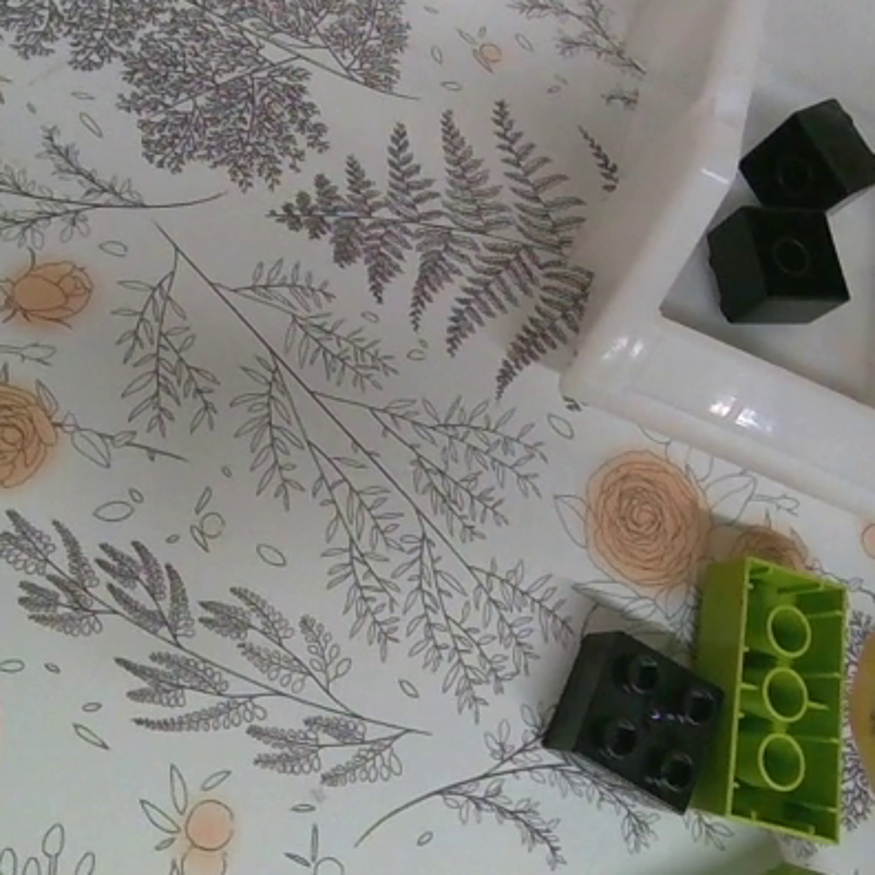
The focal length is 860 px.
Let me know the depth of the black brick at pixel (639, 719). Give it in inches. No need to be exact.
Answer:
8 in
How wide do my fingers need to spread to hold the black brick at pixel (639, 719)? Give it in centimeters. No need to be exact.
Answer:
4 cm
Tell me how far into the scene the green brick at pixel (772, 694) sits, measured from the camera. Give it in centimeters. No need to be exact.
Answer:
23 cm
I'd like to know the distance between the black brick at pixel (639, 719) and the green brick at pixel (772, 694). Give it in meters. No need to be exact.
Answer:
0.04 m
